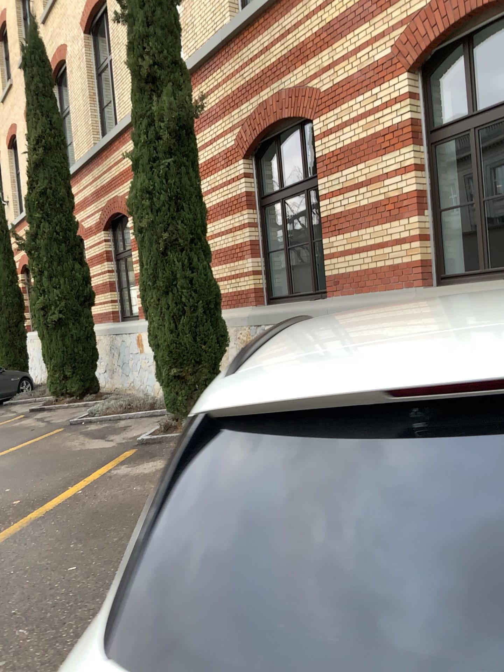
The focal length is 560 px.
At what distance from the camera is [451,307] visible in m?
1.27

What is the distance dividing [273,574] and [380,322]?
639 mm

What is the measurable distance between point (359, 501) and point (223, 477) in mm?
230

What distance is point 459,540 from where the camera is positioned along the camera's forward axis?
2.20 ft

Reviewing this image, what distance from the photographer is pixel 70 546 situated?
4043 millimetres

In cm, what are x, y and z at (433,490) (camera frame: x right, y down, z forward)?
(23, 21, 72)

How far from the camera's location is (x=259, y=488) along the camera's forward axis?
826 mm

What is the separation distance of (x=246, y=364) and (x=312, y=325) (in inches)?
13.3

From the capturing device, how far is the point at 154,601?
2.59 ft

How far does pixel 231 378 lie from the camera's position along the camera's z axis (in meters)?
1.04

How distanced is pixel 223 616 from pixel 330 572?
153 mm

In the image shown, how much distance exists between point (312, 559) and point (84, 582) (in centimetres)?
317

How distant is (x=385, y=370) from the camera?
83 cm

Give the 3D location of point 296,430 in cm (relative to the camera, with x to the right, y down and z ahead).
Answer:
(7, 16, 88)

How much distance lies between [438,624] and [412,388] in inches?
11.4

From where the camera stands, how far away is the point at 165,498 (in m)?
0.92

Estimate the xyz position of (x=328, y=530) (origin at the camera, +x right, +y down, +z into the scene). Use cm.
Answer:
(10, 27, 74)

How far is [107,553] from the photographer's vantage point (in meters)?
3.79
